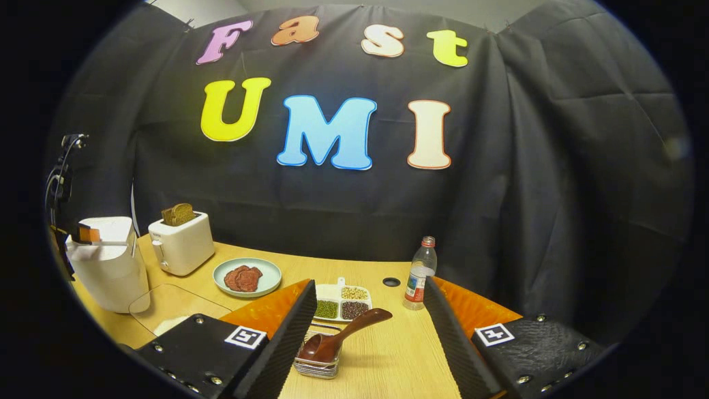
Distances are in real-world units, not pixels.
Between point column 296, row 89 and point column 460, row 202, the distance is 32in.
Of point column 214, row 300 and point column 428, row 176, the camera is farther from point column 428, row 176.
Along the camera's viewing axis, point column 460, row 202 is 30in out.
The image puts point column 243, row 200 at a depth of 31in.
